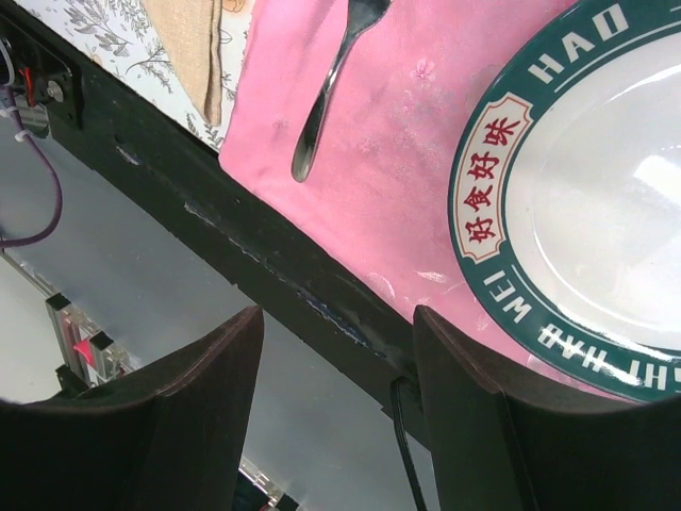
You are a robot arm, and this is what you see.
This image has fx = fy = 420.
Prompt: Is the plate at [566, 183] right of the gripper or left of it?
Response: right

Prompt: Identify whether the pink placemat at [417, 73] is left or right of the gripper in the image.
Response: right

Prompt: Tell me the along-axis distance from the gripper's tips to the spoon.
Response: 14.6 cm

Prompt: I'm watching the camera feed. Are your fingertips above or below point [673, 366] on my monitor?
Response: above

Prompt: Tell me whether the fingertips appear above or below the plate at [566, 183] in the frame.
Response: below

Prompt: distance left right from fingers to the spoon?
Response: right by 0.9 cm

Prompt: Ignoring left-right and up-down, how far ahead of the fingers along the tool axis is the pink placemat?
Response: 12.4 cm

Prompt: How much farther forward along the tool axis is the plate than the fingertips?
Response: 7.3 cm

